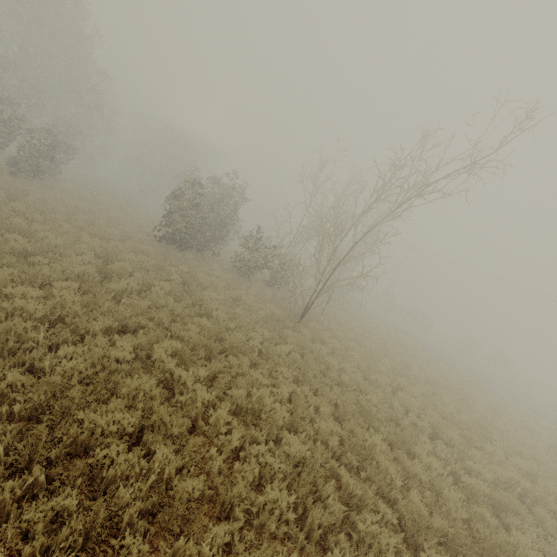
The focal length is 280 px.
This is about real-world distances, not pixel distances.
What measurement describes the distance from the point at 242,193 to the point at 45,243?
19067 millimetres

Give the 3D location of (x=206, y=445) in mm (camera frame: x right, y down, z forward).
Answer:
(-1284, 2980, 4980)

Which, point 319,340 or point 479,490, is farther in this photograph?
point 319,340

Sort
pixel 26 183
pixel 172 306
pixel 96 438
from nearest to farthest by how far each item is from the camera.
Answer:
pixel 96 438
pixel 172 306
pixel 26 183

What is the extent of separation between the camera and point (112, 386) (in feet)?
17.1

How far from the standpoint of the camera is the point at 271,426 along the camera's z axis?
591 cm

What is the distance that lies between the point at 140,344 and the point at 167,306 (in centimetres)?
279

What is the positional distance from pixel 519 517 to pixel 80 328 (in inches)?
438

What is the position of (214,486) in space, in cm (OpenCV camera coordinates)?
(-101, 328, 440)

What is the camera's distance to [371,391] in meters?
9.54

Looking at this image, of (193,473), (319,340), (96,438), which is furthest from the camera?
(319,340)

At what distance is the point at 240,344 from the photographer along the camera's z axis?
8617 mm

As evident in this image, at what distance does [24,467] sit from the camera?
3.48 m

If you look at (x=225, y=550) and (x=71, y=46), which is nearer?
(x=225, y=550)

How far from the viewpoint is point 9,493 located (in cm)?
290

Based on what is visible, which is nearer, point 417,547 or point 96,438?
point 96,438

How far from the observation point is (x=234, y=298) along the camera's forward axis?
46.4 ft

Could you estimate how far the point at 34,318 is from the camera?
605cm
